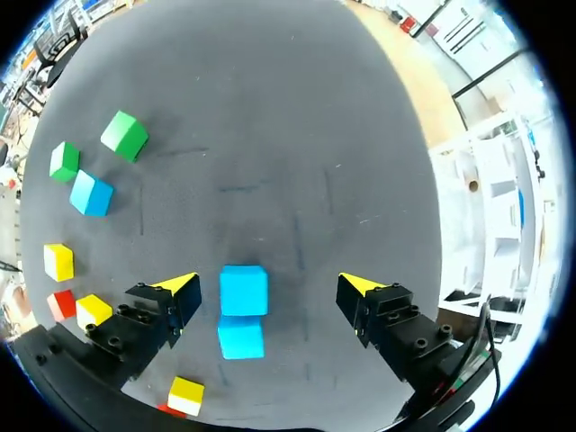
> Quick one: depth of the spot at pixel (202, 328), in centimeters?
12.8
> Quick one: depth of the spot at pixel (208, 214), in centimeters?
14.1
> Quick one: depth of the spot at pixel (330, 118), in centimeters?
16.7
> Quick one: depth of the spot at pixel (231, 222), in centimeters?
14.3
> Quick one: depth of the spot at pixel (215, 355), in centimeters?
12.6
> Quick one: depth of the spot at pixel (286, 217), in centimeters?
15.0
